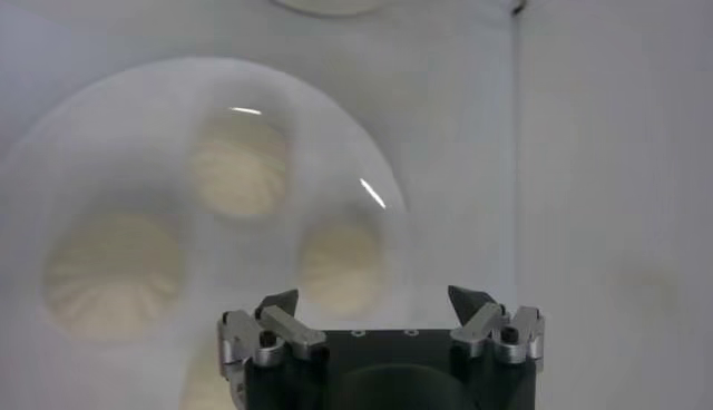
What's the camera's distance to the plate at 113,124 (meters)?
0.248 m
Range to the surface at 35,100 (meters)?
0.239 m
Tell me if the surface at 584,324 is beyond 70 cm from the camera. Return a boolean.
false
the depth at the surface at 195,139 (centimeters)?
27.5 cm
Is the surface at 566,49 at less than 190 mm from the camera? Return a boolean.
false
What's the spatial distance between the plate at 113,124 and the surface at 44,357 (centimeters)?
15.4 cm
